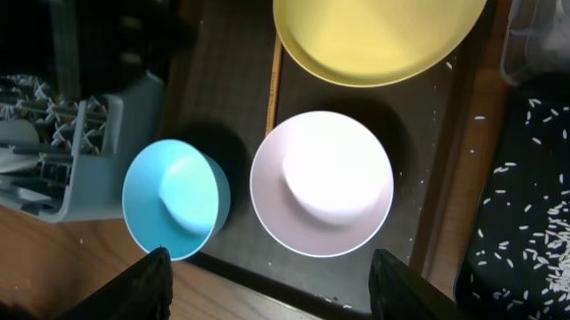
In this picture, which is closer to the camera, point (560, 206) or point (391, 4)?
point (560, 206)

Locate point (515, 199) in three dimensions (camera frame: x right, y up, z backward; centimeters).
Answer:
(18.1, -3.1, -26.8)

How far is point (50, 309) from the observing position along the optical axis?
1.440 ft

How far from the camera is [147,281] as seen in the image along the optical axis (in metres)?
0.086

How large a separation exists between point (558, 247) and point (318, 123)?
0.664 feet

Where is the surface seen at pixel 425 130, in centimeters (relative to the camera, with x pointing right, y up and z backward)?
(12.2, 2.6, -29.2)

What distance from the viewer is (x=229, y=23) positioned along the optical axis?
0.363 metres

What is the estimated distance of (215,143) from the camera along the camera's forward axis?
0.362m

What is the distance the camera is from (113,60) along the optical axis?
0.179m

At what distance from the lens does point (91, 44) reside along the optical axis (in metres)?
0.163

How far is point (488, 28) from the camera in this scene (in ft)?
0.919

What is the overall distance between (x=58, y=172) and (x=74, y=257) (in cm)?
11.7

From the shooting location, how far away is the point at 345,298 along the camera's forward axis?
12.07 inches

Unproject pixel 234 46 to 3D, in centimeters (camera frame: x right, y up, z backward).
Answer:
(-5.6, 12.6, -36.0)

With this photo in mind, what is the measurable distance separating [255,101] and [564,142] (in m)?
0.262

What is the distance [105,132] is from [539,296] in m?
0.410

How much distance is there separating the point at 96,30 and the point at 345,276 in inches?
10.76

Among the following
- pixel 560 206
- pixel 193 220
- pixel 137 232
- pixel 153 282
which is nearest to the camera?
pixel 153 282

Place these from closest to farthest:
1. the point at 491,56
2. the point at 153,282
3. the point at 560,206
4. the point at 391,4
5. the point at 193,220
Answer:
the point at 153,282 < the point at 560,206 < the point at 491,56 < the point at 391,4 < the point at 193,220

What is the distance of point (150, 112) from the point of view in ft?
1.227

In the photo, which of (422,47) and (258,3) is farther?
(258,3)

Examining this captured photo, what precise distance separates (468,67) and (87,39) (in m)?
0.283

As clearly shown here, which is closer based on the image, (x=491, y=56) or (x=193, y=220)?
(x=491, y=56)
